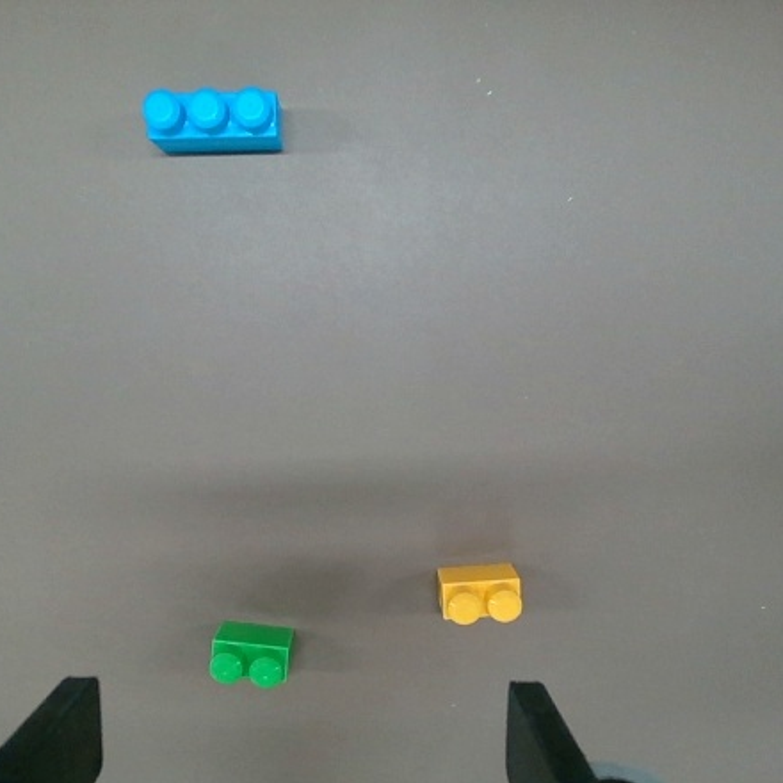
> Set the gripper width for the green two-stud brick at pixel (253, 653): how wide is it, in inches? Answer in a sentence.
It measures about 2.5 inches.
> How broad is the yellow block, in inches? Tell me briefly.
Looks like 1.8 inches.
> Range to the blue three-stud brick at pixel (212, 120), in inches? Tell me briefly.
19.0 inches.
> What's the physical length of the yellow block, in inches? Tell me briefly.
around 2.5 inches
